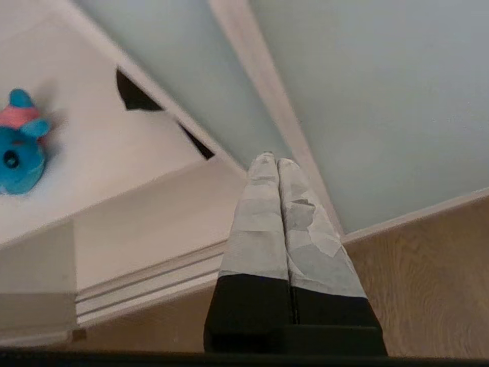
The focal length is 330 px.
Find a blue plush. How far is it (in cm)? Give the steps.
Position in the image: (6, 159)
Opposite edges: (7, 127), (10, 193)
Apparent size = sqrt((10 - 7)**2 + (193 - 127)**2) = 66 px
Physical size ~ 11.2 cm
Depth = focal length * physical size / apparent size = 330 * 11.2 / 66 = 56.0 cm
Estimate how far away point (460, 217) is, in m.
0.836
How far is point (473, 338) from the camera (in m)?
0.754
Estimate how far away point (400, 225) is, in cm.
85.1
